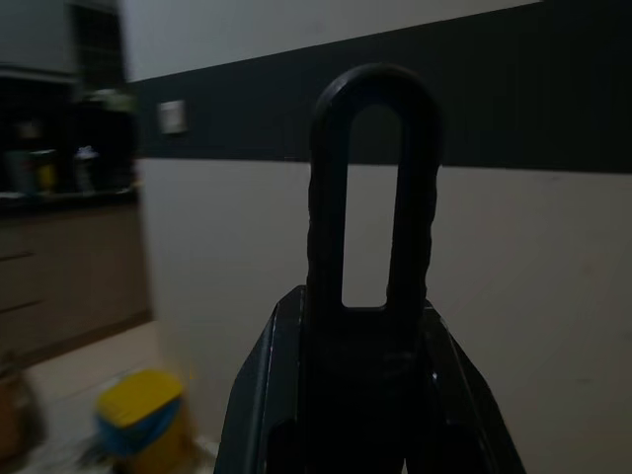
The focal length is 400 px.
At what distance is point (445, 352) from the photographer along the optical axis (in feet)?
0.251

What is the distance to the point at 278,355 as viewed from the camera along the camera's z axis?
0.243 ft

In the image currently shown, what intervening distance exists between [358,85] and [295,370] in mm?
50

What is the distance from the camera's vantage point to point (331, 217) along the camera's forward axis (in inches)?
2.81

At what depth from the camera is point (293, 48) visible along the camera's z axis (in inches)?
29.48

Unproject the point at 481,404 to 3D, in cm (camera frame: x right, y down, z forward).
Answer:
(2.7, 2.8, 6.8)

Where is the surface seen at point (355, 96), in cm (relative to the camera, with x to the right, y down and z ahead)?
(0.6, -2.3, 6.8)

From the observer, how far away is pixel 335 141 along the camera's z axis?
6.9 cm

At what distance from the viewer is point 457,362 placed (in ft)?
0.244

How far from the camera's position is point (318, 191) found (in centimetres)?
7.1

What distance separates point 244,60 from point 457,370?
86.8cm

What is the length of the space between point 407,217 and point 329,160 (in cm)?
1.8

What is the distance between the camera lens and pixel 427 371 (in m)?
0.074

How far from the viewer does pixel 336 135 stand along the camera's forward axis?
0.069 m

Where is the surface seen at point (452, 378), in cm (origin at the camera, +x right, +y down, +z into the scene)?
(2.4, 2.5, 7.1)

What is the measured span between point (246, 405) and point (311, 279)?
0.024m
